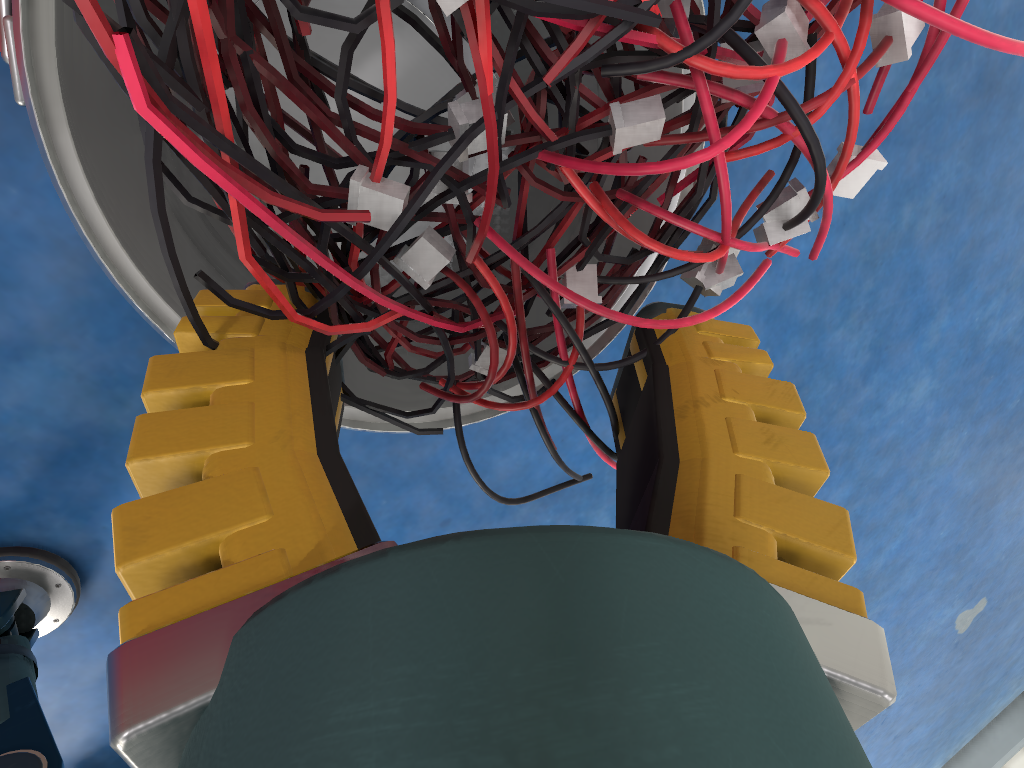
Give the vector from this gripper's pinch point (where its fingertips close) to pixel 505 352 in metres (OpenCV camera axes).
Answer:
(0.004, -0.005, 0.003)

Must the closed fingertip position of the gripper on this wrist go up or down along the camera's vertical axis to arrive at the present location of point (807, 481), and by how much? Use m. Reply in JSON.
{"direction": "down", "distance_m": 0.017}

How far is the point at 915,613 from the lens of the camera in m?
1.309

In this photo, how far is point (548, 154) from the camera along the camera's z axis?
0.085m

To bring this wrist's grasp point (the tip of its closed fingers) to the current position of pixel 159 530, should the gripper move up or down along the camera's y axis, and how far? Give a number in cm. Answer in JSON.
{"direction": "down", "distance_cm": 1.8}

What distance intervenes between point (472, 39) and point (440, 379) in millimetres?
70

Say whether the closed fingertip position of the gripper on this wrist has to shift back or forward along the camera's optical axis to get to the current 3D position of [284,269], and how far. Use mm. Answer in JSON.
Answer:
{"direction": "back", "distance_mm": 29}

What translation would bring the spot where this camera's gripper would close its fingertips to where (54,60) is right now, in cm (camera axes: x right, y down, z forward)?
(-14.9, -10.7, 6.5)

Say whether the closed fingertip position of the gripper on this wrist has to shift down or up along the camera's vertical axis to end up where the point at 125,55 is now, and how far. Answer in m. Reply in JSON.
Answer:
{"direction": "up", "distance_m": 0.028}

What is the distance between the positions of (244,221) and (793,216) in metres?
0.093

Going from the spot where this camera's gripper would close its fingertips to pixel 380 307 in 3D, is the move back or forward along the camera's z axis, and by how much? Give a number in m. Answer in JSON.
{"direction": "back", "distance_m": 0.018}

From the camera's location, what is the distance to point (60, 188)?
0.187 meters

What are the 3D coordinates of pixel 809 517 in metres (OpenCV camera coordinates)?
(0.041, 0.018, 0.074)

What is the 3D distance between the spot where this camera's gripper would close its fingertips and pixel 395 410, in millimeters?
24

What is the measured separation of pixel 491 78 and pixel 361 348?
6.3 centimetres

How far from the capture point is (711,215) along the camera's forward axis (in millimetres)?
609

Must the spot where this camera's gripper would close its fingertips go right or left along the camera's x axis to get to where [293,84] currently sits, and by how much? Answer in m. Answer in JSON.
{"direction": "left", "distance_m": 0.025}

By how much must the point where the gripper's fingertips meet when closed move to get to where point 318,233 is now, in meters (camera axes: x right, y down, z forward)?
(-0.027, -0.023, -0.027)

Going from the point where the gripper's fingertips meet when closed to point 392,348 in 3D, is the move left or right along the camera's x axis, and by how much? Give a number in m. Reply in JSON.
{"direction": "left", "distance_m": 0.020}

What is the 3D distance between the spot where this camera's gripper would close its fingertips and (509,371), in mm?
10
